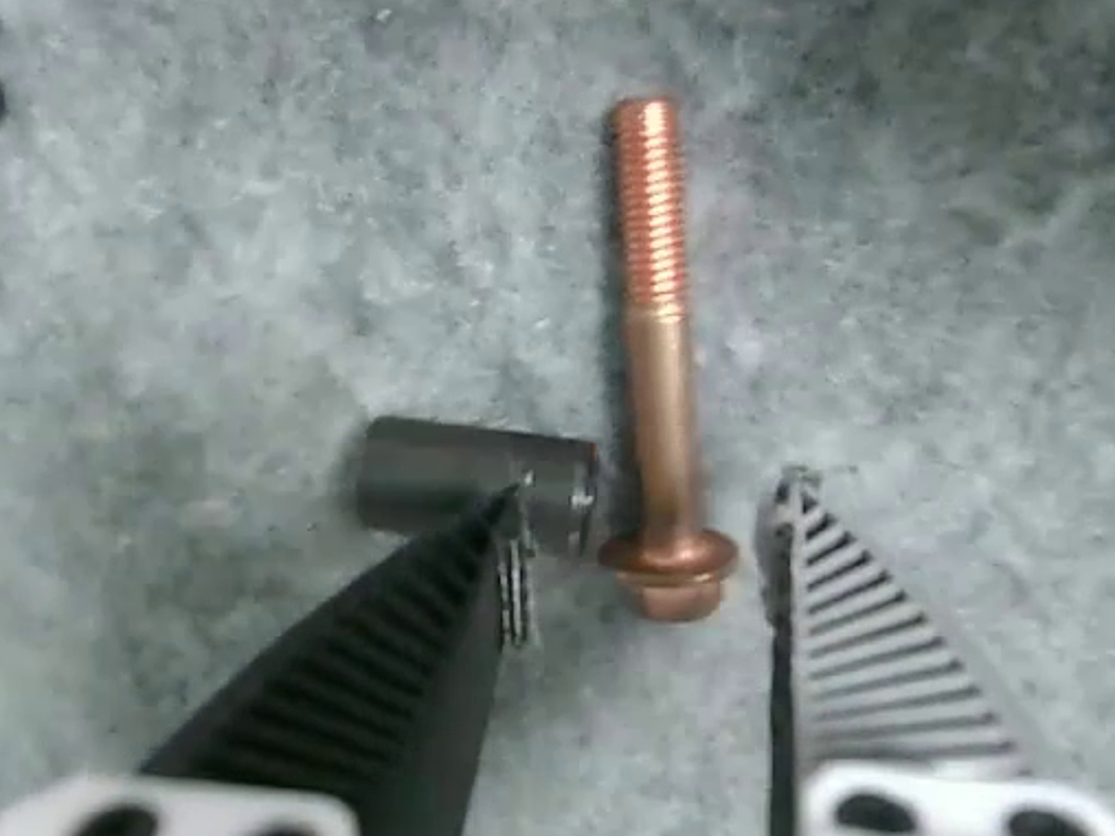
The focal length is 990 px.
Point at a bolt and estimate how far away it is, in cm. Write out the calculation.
Pixel: (661, 356)
Opposite edges: (666, 620), (678, 137)
Size in the image = sqrt((678 - 666)**2 + (620 - 137)**2) = 483 px
Physical size ~ 7.0 cm
Distance from the camera = focal length * physical size / size in the image = 990 * 7.0 / 483 = 14.3 cm
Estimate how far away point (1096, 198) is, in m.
0.131
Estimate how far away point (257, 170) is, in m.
0.152
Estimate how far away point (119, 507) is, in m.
0.175
